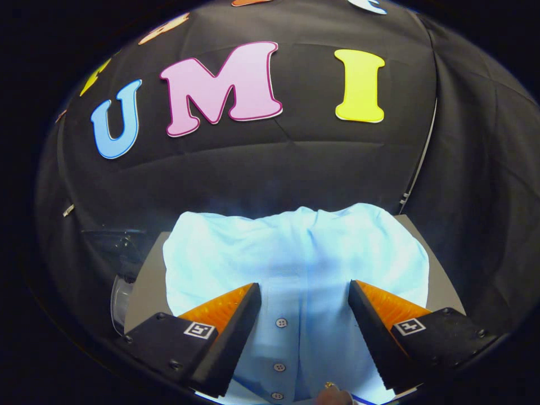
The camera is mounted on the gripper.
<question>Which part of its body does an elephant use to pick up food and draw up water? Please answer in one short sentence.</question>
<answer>An elephant uses its trunk.</answer>
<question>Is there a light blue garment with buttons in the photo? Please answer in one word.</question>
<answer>Yes</answer>
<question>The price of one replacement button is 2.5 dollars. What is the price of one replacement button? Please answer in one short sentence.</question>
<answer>One replacement button costs 2.5 dollars.</answer>
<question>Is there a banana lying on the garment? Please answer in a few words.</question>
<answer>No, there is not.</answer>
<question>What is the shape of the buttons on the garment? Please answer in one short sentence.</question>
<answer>The buttons are round.</answer>
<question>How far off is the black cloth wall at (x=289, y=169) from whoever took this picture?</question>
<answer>approx. 0.552 meters</answer>
